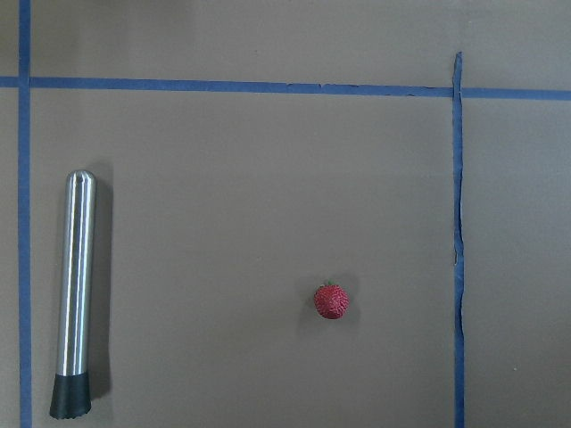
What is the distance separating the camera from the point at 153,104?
1.229 feet

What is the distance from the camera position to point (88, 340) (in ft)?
1.18

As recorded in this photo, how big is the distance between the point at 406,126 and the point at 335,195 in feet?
0.32

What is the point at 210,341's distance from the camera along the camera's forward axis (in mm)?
379

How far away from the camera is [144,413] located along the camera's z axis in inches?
14.67

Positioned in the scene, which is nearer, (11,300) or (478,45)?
(11,300)

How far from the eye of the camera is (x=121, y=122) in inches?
14.64

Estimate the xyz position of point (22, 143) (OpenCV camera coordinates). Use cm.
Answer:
(-23.1, -6.5, 36.3)

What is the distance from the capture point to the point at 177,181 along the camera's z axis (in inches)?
14.82

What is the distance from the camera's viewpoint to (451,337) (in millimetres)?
401

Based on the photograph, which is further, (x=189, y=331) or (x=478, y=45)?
(x=478, y=45)

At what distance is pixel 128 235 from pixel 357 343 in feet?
0.76

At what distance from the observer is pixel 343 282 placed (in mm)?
391

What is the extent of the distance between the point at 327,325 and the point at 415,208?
0.456 feet

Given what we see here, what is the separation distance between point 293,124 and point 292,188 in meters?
0.06

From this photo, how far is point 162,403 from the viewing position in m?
0.37

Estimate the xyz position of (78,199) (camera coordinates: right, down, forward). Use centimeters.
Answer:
(-17.5, -1.5, 35.0)

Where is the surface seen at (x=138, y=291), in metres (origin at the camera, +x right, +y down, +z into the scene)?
(-0.132, 0.067, 0.372)

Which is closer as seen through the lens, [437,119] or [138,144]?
[138,144]

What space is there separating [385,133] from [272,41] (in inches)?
5.37

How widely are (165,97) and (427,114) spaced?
24.7cm
